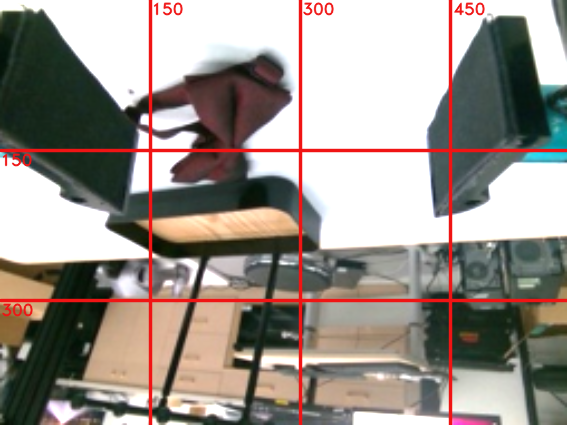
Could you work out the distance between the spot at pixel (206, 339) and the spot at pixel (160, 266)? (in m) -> 0.79 meters
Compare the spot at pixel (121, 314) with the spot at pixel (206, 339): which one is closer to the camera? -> the spot at pixel (206, 339)
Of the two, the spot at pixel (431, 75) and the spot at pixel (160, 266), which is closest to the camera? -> the spot at pixel (431, 75)
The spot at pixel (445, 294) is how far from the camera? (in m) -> 2.60 meters
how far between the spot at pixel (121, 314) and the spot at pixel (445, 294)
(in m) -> 2.70 meters
